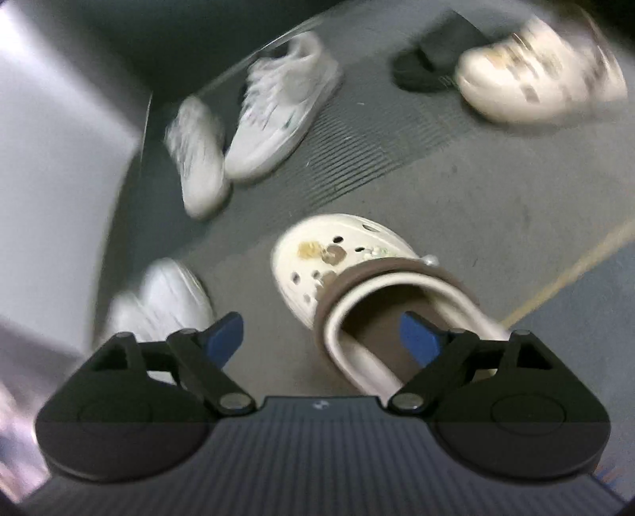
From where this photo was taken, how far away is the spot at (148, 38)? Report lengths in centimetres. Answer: 61.7
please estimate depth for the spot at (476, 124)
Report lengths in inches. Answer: 13.2
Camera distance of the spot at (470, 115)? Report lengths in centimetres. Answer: 34.5
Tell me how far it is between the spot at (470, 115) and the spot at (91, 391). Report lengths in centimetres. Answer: 45.2
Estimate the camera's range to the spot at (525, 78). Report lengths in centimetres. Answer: 24.4
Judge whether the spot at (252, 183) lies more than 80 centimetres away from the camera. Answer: nope
